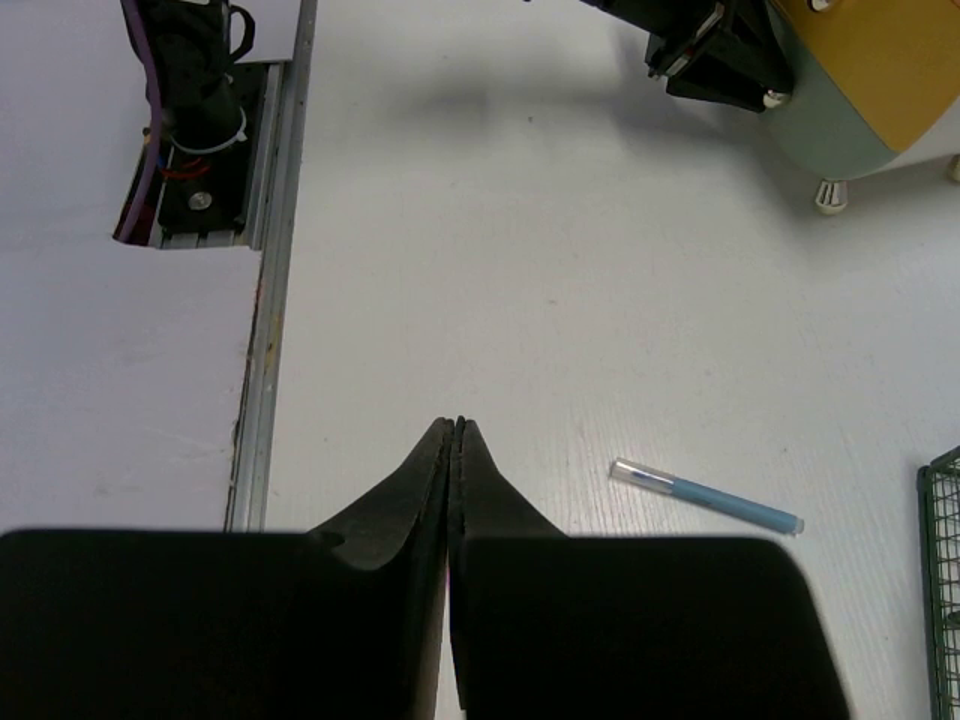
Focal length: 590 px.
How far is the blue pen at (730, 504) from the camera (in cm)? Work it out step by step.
True size ≈ 12.2 cm
Endpoints: (611, 466), (803, 528)
Size in pixels = √((803 − 611)² + (528 − 466)²) = 202 px
Distance = focal length × true size / size in pixels = 590 × 12.2 / 202 = 35.6 cm
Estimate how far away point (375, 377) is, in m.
0.42
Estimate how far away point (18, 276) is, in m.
0.47
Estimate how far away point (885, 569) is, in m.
0.35
